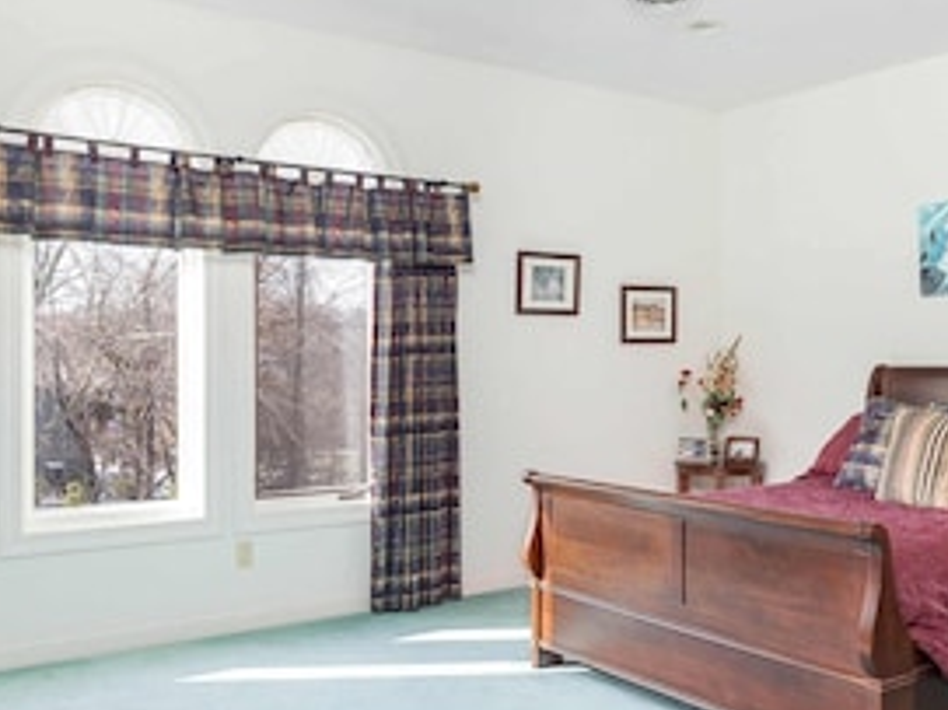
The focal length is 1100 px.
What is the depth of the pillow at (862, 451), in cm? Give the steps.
Edge pixels: (879, 398), (856, 491)
Real size ≈ 40.8 cm
Size in pixels = √((879 - 856)² + (491 - 398)²) = 96 px
Distance from the camera = focal length × real size / size in pixels = 1100 × 40.8 / 96 = 467.5 cm
